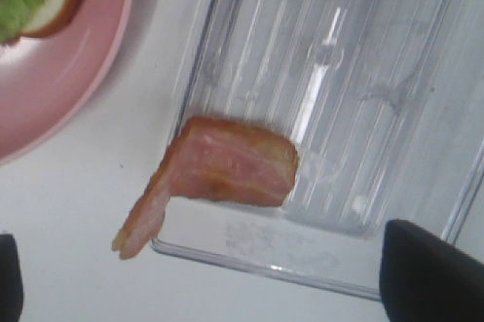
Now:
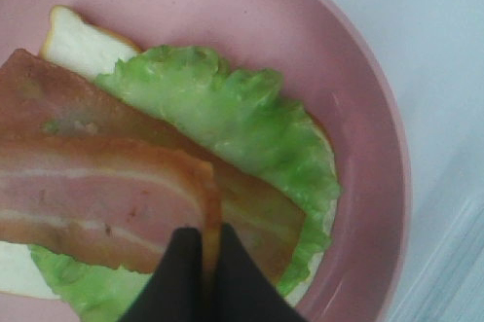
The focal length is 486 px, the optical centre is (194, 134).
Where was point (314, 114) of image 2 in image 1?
out of view
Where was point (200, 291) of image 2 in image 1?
on the gripper
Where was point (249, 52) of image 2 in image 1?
out of view
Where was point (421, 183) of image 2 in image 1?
out of view
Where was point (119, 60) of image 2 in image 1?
out of view
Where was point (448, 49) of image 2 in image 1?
out of view
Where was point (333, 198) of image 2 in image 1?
out of view
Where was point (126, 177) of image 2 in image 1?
out of view
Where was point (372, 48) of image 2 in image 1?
out of view
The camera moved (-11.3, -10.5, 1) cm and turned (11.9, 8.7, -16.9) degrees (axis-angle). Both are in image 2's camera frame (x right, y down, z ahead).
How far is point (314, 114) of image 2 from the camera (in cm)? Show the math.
Match in image 1: out of view, so can't triangulate
Estimated depth ≈ 20.2 cm
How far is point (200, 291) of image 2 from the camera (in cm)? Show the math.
Match in image 1: it moves with the camera, so can't triangulate
Estimated depth ≈ 10.3 cm
